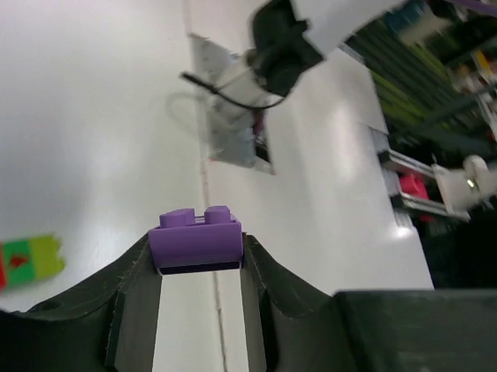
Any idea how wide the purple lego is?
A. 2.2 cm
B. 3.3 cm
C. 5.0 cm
B.

